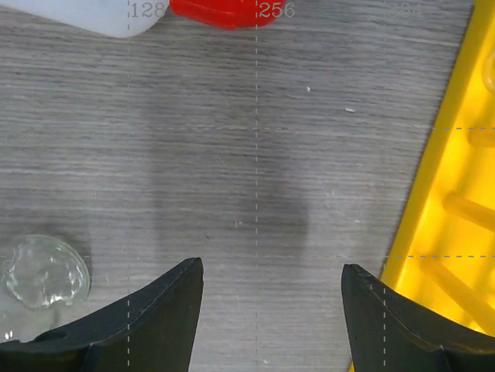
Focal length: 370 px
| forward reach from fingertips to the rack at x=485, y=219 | 1.4 cm |
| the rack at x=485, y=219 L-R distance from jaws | right 8.5 cm |
